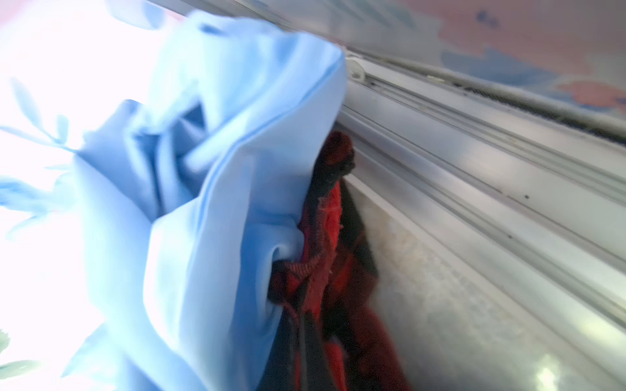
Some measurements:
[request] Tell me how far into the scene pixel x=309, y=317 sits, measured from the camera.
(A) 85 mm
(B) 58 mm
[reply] A
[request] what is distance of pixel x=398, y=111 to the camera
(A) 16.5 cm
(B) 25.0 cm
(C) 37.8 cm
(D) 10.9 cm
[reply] A
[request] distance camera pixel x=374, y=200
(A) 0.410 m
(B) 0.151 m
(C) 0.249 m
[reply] B
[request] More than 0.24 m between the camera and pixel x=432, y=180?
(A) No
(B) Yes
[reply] A
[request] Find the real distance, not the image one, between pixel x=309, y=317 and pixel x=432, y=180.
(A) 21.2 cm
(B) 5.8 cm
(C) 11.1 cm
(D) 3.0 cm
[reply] C
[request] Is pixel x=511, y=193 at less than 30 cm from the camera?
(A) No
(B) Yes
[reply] B
